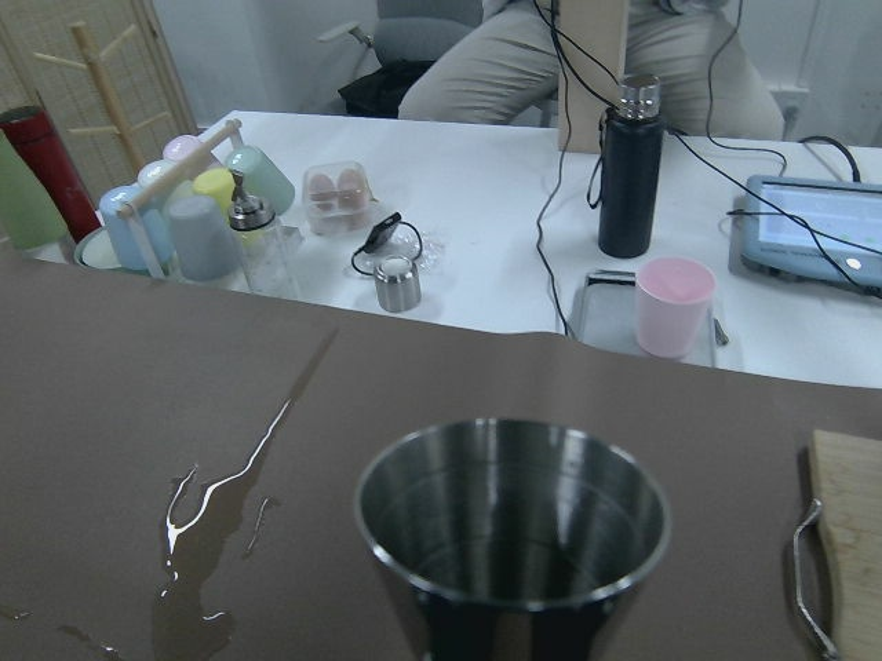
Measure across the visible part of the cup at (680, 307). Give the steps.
True span ≈ 6.7 cm
Endpoints: (636, 307), (709, 307)
Span in the image = 709 - 636 = 73 px
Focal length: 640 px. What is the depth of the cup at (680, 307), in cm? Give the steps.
Depth = focal length * true span / span in the image = 640 * 6.7 / 73 = 58.7 cm
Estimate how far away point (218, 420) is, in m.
0.564
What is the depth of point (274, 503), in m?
0.492
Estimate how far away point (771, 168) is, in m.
1.014
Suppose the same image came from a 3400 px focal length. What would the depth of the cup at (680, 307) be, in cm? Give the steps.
Depth = focal length * true span / span in the image = 3400 * 6.7 / 73 = 312.1 cm
